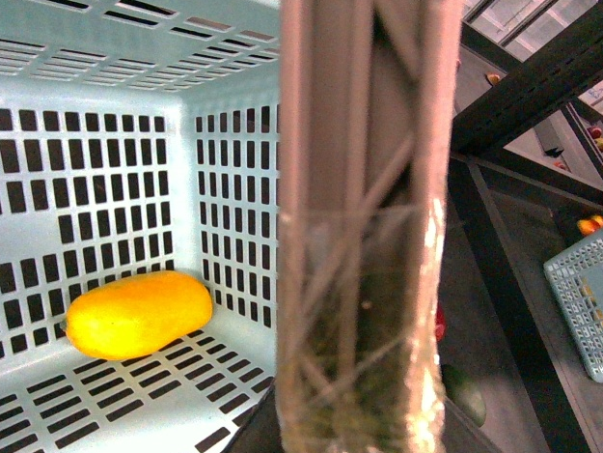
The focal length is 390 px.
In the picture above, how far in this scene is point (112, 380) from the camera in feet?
0.890

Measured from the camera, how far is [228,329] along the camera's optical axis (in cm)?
33.2

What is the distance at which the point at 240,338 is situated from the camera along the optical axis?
0.323 metres

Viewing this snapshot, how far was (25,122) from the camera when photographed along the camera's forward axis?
0.248m

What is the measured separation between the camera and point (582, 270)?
1094 millimetres

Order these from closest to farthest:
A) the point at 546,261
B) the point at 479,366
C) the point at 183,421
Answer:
the point at 183,421
the point at 479,366
the point at 546,261

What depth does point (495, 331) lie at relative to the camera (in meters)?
0.823

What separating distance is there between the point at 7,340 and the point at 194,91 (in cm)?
22.3

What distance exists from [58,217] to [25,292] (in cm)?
5.6

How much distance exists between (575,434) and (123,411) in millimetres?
815

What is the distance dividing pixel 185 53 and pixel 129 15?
52 millimetres

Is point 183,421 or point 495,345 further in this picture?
point 495,345

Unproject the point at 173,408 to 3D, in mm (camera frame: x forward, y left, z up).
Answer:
(254, 86, -121)

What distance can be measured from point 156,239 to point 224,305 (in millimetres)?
82

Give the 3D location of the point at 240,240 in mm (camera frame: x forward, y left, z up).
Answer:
(309, 49, -12)

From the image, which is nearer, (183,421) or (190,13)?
(190,13)

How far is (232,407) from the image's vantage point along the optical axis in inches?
10.19

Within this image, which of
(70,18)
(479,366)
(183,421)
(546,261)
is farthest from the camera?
(546,261)

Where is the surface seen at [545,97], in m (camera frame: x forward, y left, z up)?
(0.874, -0.555, 0.294)

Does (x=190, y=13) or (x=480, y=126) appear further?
(x=480, y=126)

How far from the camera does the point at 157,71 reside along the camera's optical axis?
24.7 cm

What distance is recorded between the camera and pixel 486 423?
2.202ft

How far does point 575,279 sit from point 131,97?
1251 millimetres
